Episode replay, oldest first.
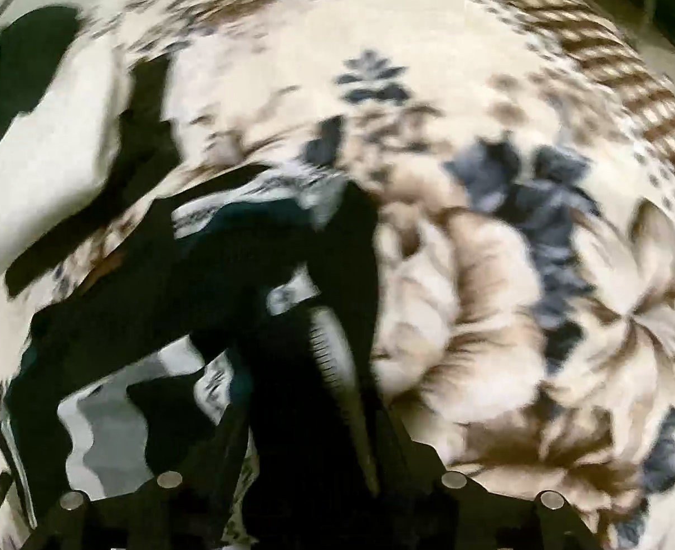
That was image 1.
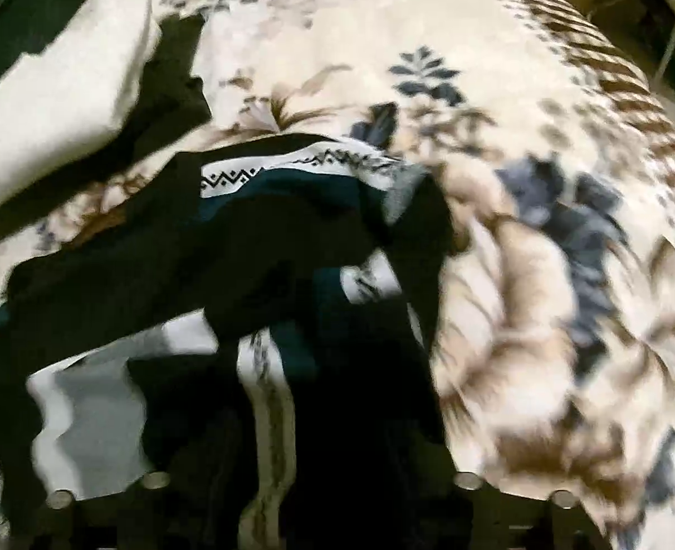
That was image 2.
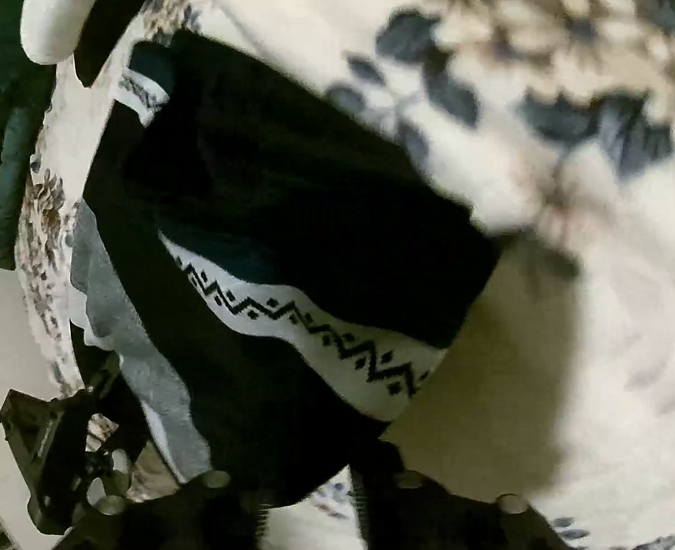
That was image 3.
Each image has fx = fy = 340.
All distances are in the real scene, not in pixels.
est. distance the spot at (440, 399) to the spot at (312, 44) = 169mm
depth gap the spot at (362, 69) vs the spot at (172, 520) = 70mm
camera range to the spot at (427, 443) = 151mm
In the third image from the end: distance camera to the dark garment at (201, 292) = 216mm
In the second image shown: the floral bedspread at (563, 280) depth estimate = 183mm
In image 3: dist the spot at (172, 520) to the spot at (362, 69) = 157mm
